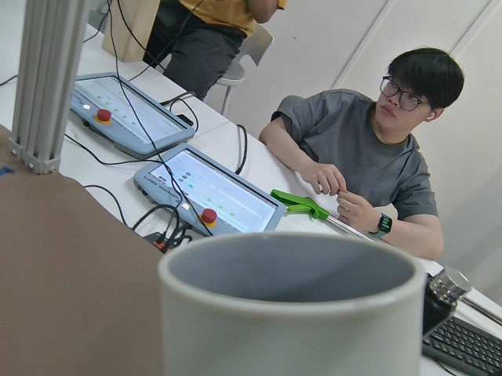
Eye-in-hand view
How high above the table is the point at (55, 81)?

149 millimetres

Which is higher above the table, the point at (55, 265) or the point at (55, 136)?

the point at (55, 136)

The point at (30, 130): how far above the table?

59 millimetres

